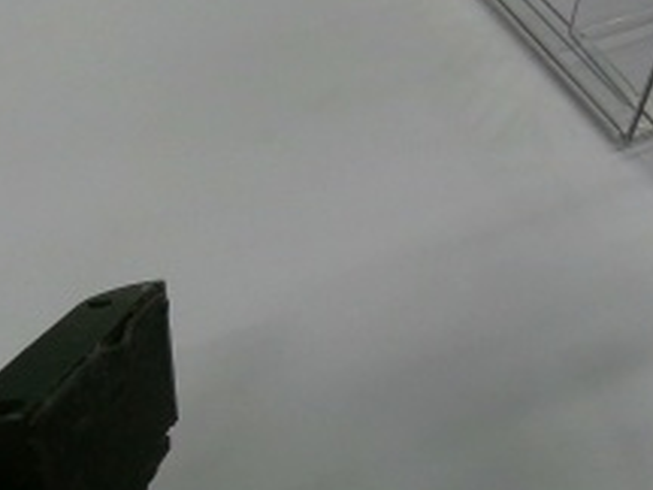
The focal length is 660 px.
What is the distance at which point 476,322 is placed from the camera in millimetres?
140

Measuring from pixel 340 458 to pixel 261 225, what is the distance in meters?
0.06

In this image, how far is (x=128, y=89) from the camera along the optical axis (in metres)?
0.19

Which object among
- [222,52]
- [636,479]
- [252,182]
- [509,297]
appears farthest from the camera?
[222,52]

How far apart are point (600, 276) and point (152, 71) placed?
5.38 inches

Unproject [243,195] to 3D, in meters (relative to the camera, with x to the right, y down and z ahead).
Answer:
(-0.020, -0.012, 0.167)

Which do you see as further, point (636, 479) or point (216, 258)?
point (216, 258)

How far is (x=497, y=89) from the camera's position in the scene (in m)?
0.18

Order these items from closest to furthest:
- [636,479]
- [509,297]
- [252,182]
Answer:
[636,479] → [509,297] → [252,182]

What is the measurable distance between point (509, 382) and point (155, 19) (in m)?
0.16

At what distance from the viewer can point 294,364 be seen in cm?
13.9

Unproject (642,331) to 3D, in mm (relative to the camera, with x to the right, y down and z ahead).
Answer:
(68, 18, 135)

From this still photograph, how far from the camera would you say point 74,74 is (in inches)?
7.85

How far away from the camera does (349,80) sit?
18.8cm

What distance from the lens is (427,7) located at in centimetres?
20.5

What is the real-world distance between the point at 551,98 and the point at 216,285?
0.338 ft

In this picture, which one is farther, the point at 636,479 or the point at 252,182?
the point at 252,182

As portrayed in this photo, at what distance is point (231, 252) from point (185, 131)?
0.04 m

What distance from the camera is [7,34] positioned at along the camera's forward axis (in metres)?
0.21

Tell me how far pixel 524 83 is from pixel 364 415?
0.11 m

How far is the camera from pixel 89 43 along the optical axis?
0.21 metres

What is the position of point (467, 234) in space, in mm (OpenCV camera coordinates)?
(33, -2, 154)

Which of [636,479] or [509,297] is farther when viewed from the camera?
[509,297]
